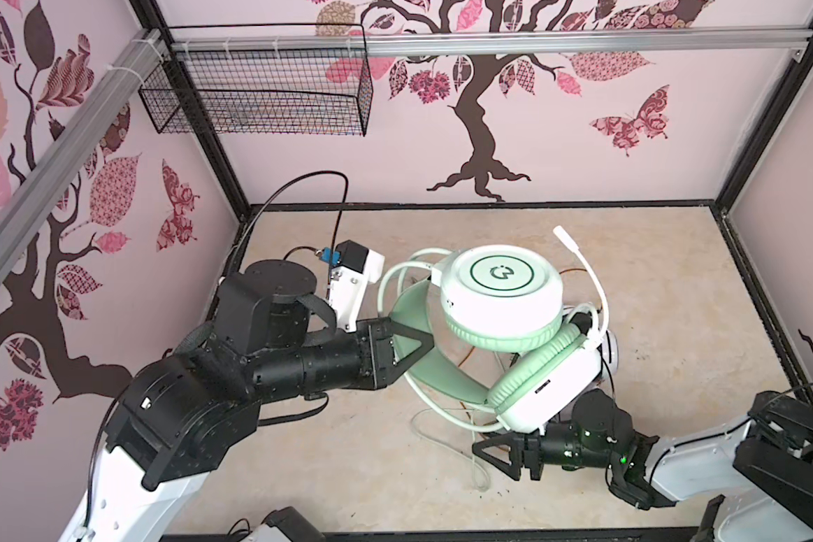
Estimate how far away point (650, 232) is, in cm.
118.7
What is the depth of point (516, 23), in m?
0.939
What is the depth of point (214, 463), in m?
0.395
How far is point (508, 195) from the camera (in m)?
1.245
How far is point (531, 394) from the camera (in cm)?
38.9
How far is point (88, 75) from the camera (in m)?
0.760
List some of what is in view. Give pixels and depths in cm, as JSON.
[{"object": "black wire basket", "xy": [332, 95], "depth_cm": 82.5}]
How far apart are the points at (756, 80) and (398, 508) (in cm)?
107.2
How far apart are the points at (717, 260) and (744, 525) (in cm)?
65.9
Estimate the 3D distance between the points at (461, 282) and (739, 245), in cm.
106.5
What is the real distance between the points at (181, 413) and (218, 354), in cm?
5.7
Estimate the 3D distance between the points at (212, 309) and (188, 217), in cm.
20.9
